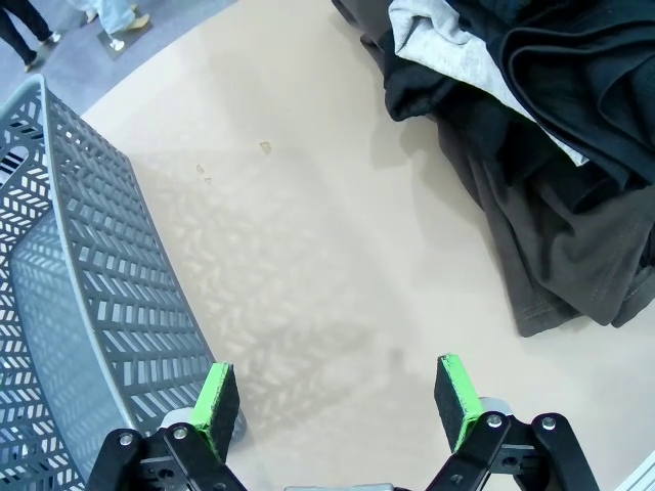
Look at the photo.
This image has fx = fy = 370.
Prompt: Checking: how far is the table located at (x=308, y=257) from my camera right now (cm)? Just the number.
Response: 26.5

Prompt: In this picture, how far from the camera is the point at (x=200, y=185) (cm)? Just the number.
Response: 29.1

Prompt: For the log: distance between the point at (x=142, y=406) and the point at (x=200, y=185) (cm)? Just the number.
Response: 19.1

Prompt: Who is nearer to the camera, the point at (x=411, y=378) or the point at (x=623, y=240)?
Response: point at (x=623, y=240)

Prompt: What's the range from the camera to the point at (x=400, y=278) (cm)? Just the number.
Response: 25.1

